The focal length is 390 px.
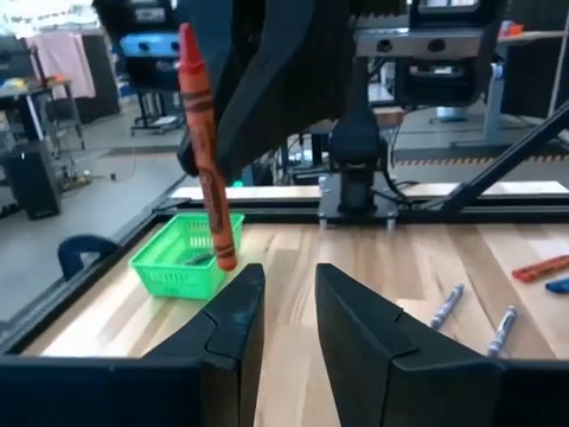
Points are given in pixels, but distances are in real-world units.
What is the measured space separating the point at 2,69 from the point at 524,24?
15.027ft

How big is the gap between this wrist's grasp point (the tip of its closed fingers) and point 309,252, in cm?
46.6

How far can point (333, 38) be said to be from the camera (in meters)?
0.152

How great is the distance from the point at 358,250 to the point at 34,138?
3926 millimetres

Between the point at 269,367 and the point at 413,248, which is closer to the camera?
the point at 269,367

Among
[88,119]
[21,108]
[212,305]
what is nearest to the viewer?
[212,305]

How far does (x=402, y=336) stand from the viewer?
6.6 centimetres

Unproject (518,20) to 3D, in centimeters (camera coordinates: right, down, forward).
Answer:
(192.2, -158.7, 328.1)

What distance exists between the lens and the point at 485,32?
5.96 inches

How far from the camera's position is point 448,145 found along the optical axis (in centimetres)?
392.3

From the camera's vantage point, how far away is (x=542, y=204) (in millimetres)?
622

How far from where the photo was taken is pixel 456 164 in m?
3.414

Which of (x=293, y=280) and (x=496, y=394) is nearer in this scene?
(x=496, y=394)

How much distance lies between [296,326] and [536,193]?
477 millimetres

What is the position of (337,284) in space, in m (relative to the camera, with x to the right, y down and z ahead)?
(0.012, 0.016, 0.090)

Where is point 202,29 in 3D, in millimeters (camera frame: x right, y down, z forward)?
(-34, -76, 156)

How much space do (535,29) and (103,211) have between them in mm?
3888

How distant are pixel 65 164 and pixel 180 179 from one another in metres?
1.501

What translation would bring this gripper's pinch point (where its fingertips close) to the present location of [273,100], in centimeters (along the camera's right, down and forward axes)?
(-0.7, -6.2, 3.4)

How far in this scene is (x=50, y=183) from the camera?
9.978 ft

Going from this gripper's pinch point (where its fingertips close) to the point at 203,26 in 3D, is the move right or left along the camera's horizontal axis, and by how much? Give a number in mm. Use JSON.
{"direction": "left", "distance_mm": 36}

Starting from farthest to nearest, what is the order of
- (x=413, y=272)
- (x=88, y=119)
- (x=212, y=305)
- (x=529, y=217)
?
(x=88, y=119)
(x=529, y=217)
(x=413, y=272)
(x=212, y=305)

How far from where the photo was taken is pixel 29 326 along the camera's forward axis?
427mm

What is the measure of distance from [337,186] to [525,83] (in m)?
3.964

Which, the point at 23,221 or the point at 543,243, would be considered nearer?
the point at 543,243

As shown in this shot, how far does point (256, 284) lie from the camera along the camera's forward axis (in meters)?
0.088

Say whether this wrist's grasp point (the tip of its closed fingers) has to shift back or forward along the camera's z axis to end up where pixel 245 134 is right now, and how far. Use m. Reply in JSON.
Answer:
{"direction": "forward", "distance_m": 0.026}
